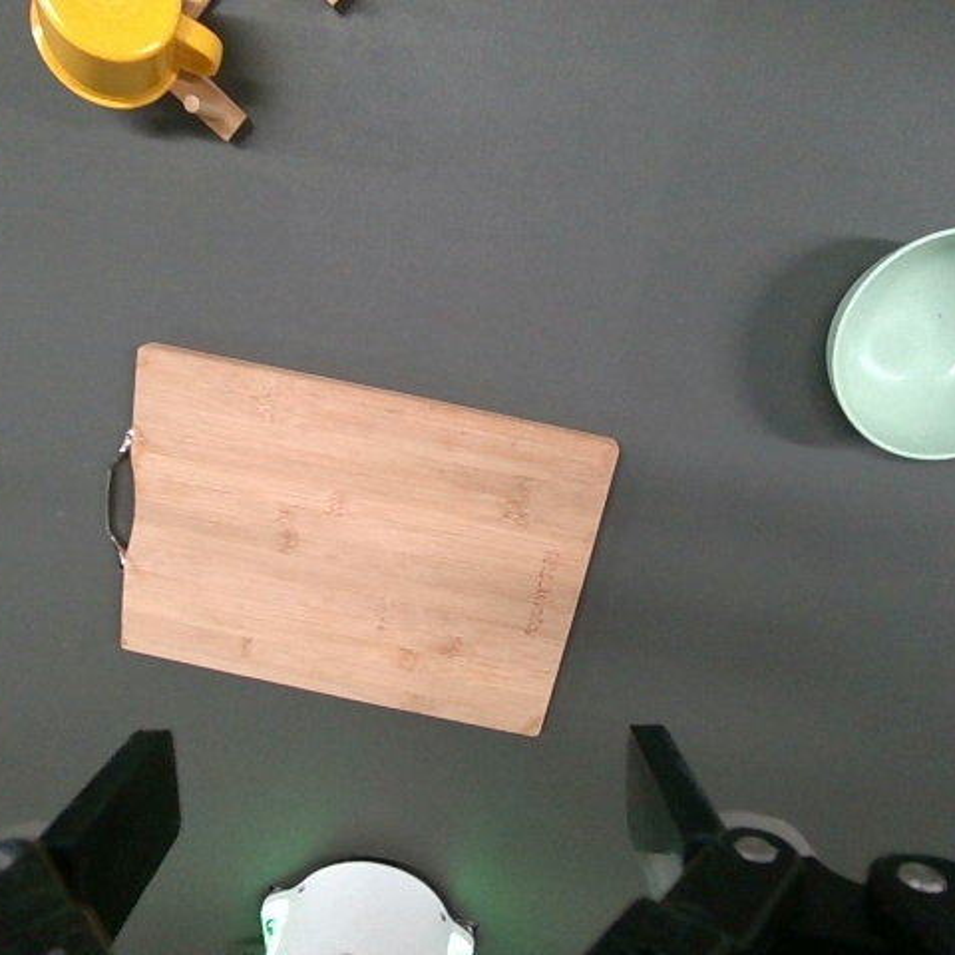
To pick up the cutting board, how wide is it across? A rough figure will do. Tell me briefly.
Approximately 32 cm.

